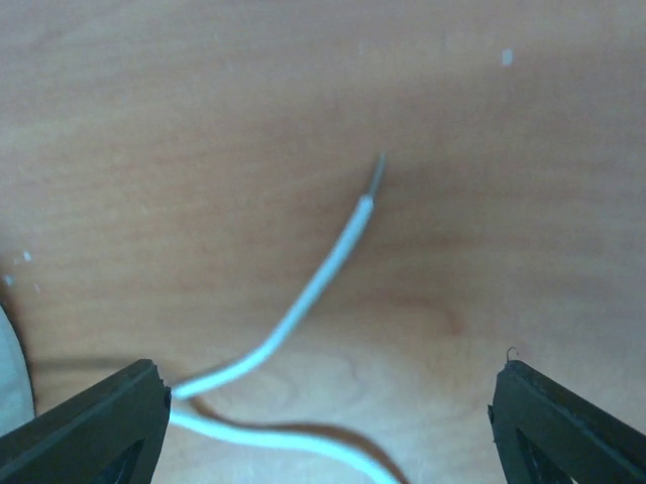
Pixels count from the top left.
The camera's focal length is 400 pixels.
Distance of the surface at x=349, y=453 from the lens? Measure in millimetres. It's roughly 153 mm from the lens.
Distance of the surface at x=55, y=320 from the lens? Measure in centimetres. 18.7 cm from the camera.
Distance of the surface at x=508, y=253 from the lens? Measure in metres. It's about 0.147 m away.
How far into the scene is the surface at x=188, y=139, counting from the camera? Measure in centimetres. Approximately 17.9 cm.
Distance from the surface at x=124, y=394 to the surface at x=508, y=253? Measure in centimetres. Straight line: 13.2 cm.
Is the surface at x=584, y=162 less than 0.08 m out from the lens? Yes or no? no
